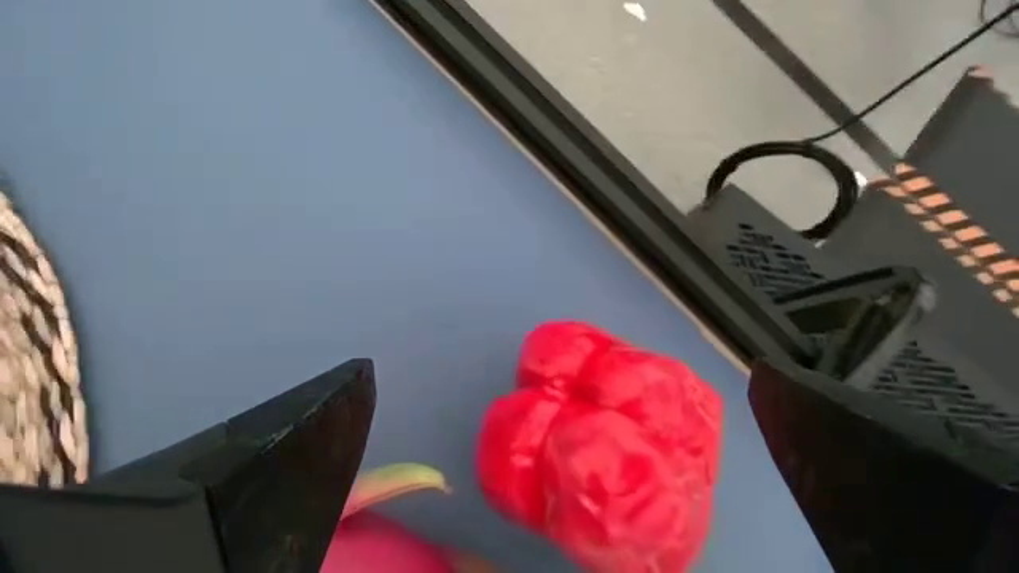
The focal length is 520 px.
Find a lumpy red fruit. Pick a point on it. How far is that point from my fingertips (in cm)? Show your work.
Where the fingertips would meet: pixel (561, 376), depth ≈ 10.9 cm
Lumpy red fruit: pixel (605, 438), depth ≈ 13.0 cm
Forward = object depth - fingertip depth = 13.0 - 10.9 = 2.1 cm
Right of the fingertips ≈ 1.3 cm
Down from the fingertips ≈ 1.9 cm
Straight-line distance = sqrt(forward^2 + right^2 + down^2) = sqrt(2.1^2 + 1.3^2 + 1.9^2) = 3.1 cm
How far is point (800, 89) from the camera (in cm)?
138.5
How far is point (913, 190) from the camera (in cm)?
137.0
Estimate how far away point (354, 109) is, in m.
0.208
